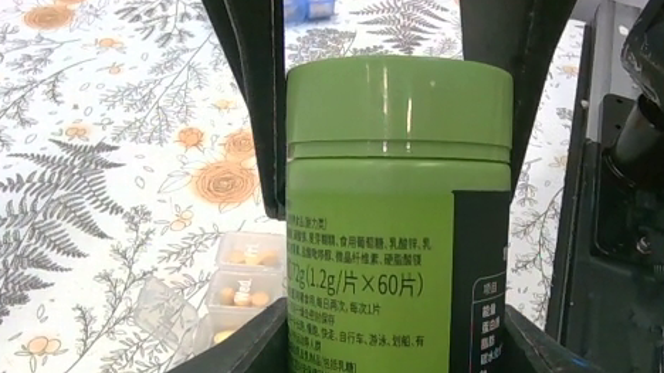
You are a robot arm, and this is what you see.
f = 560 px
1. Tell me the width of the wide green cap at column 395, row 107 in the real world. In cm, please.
1.8 centimetres.
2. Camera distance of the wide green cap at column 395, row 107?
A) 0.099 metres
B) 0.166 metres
A
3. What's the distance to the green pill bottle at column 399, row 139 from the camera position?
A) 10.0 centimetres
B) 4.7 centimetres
A
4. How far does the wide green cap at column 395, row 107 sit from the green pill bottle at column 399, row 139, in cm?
0.6 centimetres.
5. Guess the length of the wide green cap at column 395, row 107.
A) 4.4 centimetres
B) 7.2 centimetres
A
